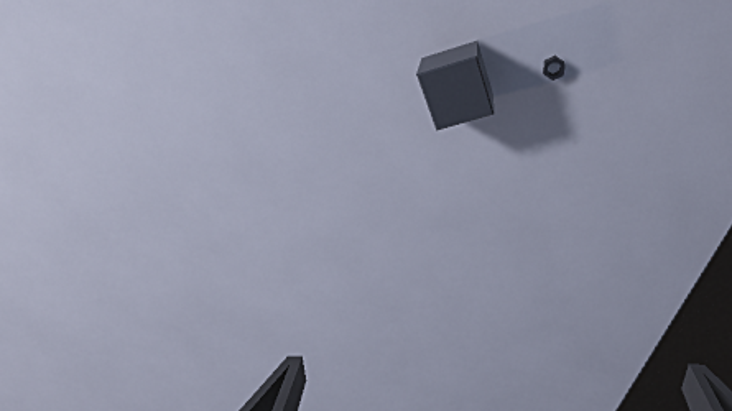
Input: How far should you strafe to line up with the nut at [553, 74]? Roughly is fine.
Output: Roughly 2 inches right for the nut at [553, 74].
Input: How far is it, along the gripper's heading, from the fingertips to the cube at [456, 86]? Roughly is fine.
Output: Looks like 9 inches.
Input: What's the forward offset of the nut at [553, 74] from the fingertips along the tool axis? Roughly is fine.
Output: Approximately 10 inches.
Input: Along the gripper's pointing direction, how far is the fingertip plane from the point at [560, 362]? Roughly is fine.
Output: Around 11 inches to go.
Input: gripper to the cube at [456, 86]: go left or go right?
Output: Going by the photo, left.
